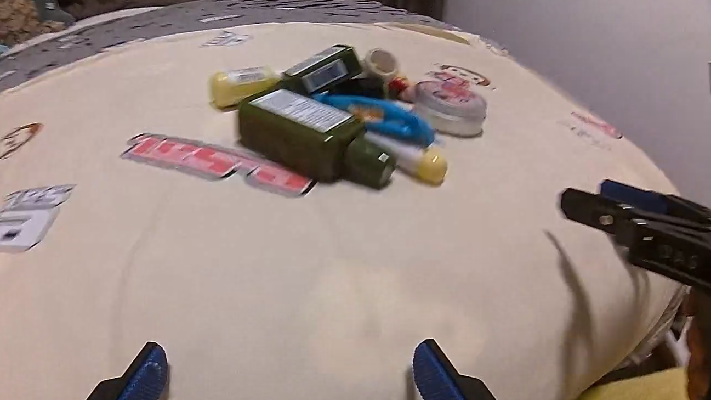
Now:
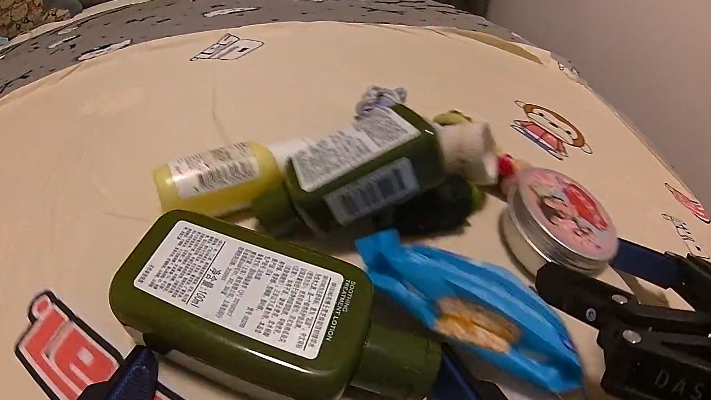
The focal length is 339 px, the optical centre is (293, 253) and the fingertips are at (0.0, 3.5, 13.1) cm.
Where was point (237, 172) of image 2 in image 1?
[257, 76]
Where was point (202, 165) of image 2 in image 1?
[240, 72]
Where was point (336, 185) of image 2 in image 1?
[306, 72]
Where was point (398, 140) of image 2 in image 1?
[335, 53]
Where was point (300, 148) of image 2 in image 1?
[287, 70]
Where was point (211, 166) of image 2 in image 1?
[244, 73]
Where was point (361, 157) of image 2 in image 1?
[318, 61]
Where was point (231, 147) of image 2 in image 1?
[252, 68]
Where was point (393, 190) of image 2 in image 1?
[335, 74]
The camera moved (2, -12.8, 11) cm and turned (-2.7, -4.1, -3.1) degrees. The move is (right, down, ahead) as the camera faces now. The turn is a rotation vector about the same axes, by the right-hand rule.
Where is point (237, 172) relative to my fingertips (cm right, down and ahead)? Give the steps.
Match in image 1: (257, 76)
Lens distortion: too large to triangulate
Depth by eye ≈ 14.2 cm
Right of the camera = (x − centre x) × depth / focal length = (237 − 293) × 14.2 / 339 = -2.3 cm
Down from the camera = (y − centre y) × depth / focal length = (172 − 253) × 14.2 / 339 = -3.4 cm
From the fingertips = (right, down, depth) − fingertips = (-2.3, -3.4, 14.2) − (0.0, 3.5, 13.1) = (-2.3, -6.9, 1.1) cm
Between the fingers? no
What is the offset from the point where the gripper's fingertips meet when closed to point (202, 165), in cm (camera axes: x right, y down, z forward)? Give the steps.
Match in image 1: (240, 72)
Lens distortion: too large to triangulate
Depth by eye ≈ 13.9 cm
Right of the camera ≈ -3.9 cm
Down from the camera ≈ -3.8 cm
From the fingertips = (right, down, depth) − fingertips = (-3.9, -3.8, 13.9) − (0.0, 3.5, 13.1) = (-3.9, -7.3, 0.8) cm
Between the fingers? no
